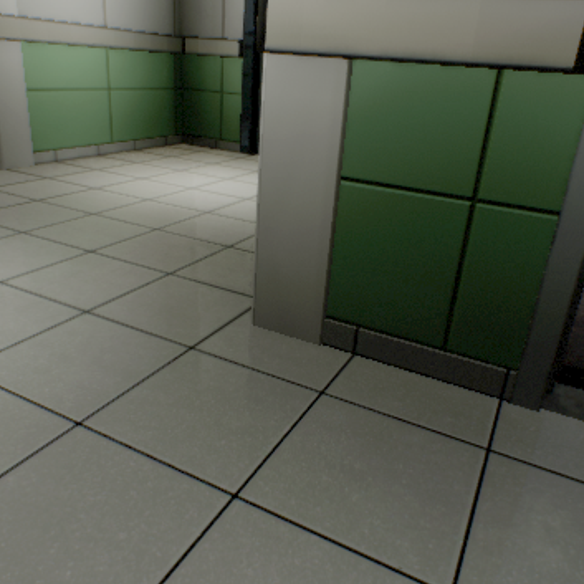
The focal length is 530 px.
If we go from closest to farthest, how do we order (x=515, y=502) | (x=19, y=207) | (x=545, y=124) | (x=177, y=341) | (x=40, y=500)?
(x=40, y=500), (x=515, y=502), (x=545, y=124), (x=177, y=341), (x=19, y=207)

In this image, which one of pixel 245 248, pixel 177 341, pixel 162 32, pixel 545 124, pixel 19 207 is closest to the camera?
pixel 545 124

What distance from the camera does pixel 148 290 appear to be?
2.28 metres

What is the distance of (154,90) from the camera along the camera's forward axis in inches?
220

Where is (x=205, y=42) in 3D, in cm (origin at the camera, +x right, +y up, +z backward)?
(-92, 266, -557)

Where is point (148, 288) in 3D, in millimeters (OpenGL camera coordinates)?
(-627, 16, -2296)

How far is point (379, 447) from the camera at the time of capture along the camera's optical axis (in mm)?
1442

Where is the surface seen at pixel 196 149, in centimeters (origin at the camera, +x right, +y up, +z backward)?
(-107, 159, -586)

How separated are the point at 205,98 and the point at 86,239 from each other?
3.55 m

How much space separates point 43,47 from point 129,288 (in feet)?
10.4

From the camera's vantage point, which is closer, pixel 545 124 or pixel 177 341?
pixel 545 124

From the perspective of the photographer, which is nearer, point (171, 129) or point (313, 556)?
point (313, 556)

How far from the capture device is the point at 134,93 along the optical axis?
5341 mm

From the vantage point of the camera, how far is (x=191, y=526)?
3.79 ft

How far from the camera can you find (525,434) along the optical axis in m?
1.54

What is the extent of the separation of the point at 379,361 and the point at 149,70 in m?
4.75

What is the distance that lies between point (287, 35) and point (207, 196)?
7.88ft

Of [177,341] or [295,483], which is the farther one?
[177,341]

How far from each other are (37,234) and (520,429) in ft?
8.29

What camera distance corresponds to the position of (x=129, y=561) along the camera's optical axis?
1067mm

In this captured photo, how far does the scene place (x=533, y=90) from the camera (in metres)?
1.40

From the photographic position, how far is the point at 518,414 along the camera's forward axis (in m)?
1.63

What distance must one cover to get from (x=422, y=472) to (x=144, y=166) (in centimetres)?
413
